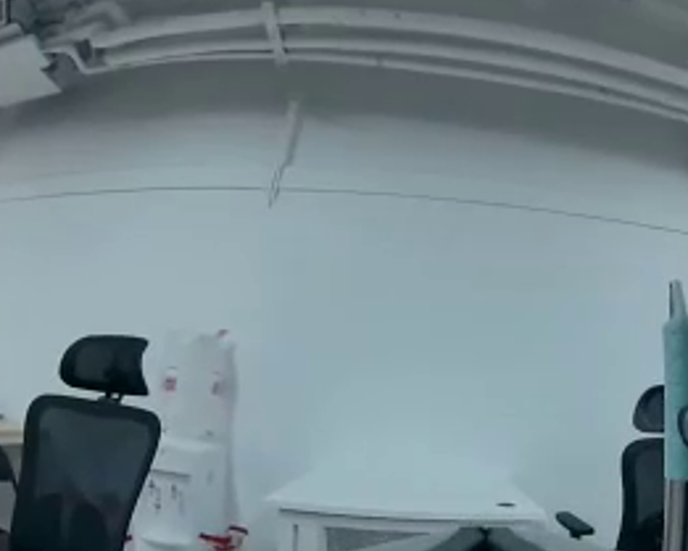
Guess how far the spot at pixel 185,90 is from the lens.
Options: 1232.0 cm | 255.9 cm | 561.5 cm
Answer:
255.9 cm
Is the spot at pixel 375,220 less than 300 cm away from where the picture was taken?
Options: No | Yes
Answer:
Yes
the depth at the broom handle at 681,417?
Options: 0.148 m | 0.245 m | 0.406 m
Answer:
0.148 m
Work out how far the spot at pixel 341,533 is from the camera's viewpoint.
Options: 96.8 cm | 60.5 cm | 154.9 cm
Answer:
154.9 cm
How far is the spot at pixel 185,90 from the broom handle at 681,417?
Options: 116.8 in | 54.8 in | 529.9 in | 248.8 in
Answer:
116.8 in
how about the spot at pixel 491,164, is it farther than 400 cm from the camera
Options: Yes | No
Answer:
No
